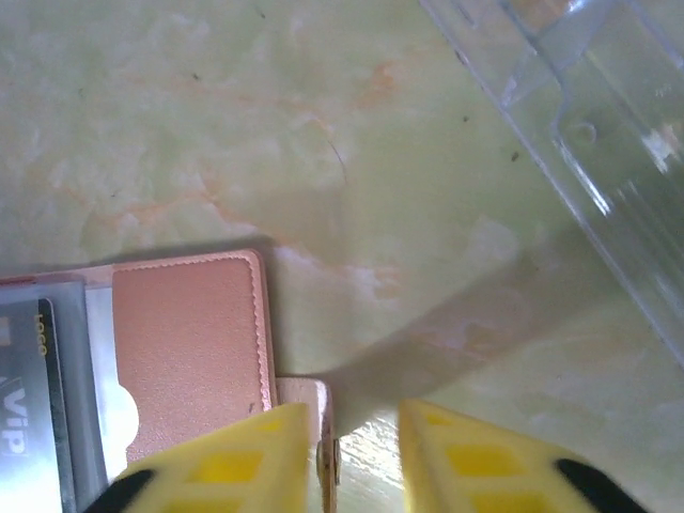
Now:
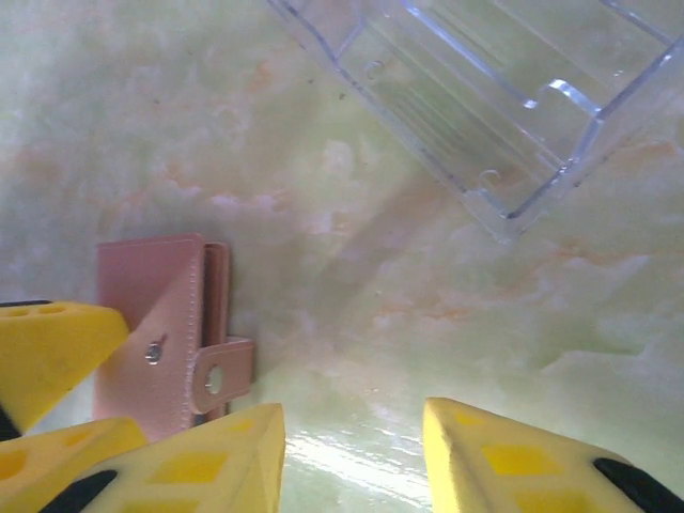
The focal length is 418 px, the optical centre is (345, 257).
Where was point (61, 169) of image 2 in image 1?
[26, 134]
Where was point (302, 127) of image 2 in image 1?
[441, 186]
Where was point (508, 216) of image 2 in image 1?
out of view
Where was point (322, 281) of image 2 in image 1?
hidden
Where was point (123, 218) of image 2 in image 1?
[124, 236]
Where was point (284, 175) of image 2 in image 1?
[399, 249]
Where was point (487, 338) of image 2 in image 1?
out of view
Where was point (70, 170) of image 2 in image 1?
[40, 140]
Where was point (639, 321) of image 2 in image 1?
out of view
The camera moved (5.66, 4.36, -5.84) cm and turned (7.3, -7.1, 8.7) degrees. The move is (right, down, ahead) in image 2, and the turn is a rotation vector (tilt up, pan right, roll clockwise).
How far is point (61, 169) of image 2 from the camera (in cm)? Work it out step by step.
In image 1: (26, 134)
Lens distortion: small
Corrected for the turn = (26, 134) rotated by (-7.3, 7.1, -8.7) degrees = (97, 238)
Disparity in y = 238 - 169 = 69 px
Pixels from centre = 238 - 257 = -19 px
Depth = (focal length * move down - pixels from centre * move ahead) / disparity = (418 * 4.36 - (-19) * (-5.84)) / 69 = (1822.48 - 110.96) / 69 = 1711.52 / 69 = 24.8 cm
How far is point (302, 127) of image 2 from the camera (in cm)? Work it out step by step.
In image 1: (441, 186)
Lens distortion: small
Corrected for the turn = (441, 186) rotated by (-7.3, 7.1, -8.7) degrees = (487, 220)
Disparity in x = 487 - 302 = 185 px
Pixels from centre = 487 - 345 = 142 px
Depth = (focal length * move right - pixels from centre * move ahead) / disparity = (418 * 5.66 - 142 * (-5.84)) / 185 = (2365.88 - (-829.28)) / 185 = 3195.16 / 185 = 17.3 cm
